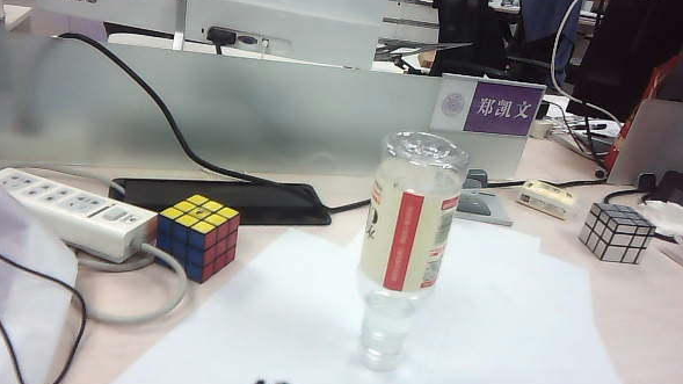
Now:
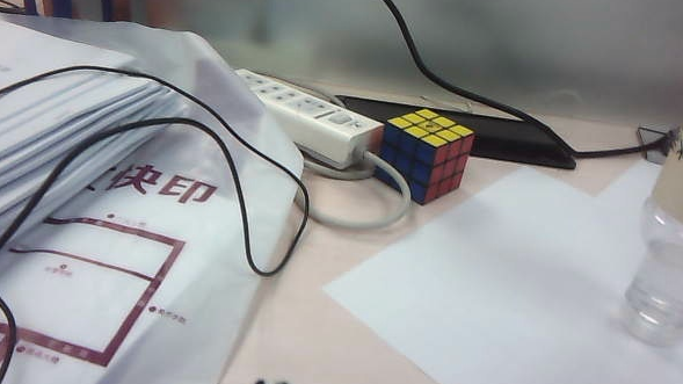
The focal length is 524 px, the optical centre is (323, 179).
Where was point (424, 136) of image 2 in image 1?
[194, 224]
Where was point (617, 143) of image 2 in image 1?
[363, 194]
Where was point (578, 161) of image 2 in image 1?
[332, 216]
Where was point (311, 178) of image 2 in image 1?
[90, 275]
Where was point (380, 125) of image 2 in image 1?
[155, 216]
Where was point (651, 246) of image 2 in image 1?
[367, 299]
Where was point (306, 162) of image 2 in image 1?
[84, 262]
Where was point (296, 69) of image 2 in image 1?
[72, 155]
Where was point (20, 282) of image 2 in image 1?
out of view
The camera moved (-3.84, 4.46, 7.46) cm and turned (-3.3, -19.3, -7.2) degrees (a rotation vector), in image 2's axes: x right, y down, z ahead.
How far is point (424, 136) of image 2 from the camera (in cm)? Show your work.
In image 1: (194, 224)
Lens distortion: small
With the camera's turn undone = (194, 224) rotated by (3.3, 19.3, 7.2) degrees = (370, 188)
Parallax in x = 370 - 424 = -54 px
Pixels from centre = 370 - 323 = 47 px
Depth = (focal length · move right - pixels from centre · move ahead) / parallax = (524 · (-3.84) - 47 · 7.46) / (-54) = (-2012.16 - 350.62) / (-54) = -2362.78 / (-54) = 43.8 cm
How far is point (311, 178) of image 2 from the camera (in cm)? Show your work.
In image 1: (90, 275)
Lens distortion: small
With the camera's turn undone = (90, 275) rotated by (3.3, 19.3, 7.2) degrees = (274, 220)
Parallax in y = 220 - 178 = 42 px
Pixels from centre = 220 - 179 = 41 px
Depth = (focal length · move down - pixels from centre · move ahead) / parallax = (524 · 4.46 - 41 · 7.46) / 42 = (2337.04 - 305.86) / 42 = 2031.18 / 42 = 48.4 cm
